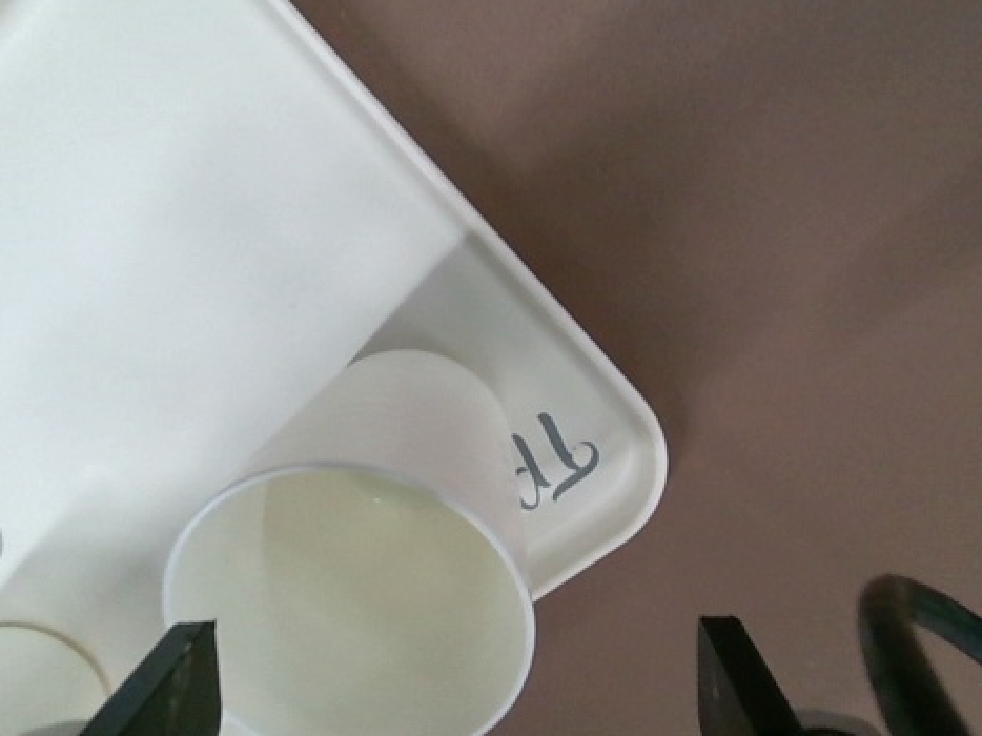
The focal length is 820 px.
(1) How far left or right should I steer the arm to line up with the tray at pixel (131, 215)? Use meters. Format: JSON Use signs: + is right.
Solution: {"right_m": -0.092}
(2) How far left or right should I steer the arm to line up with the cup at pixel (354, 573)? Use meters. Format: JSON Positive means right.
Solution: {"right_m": -0.030}
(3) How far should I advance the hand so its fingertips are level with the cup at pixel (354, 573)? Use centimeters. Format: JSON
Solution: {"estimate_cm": 5.0}
